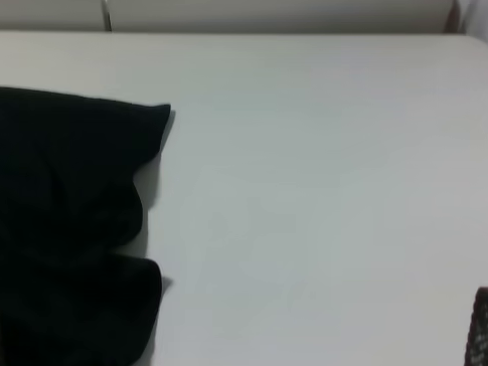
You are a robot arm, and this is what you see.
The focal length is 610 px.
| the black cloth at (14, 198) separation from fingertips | 401 mm. |
